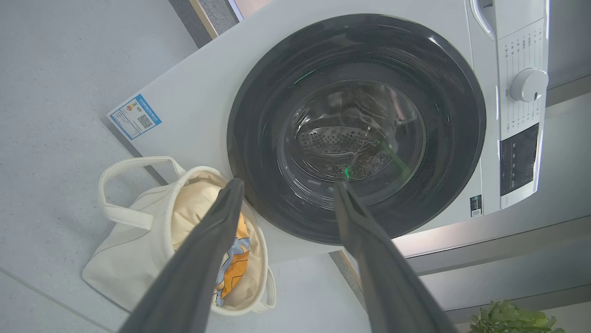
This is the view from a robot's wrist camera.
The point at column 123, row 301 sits 40.2cm from the camera.
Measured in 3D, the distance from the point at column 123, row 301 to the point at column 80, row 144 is 33.1cm.
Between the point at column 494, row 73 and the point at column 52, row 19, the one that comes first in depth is the point at column 494, row 73.
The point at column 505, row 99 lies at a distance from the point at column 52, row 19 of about 98.6cm.
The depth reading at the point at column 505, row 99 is 40.7cm.
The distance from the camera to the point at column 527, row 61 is 37.7cm.
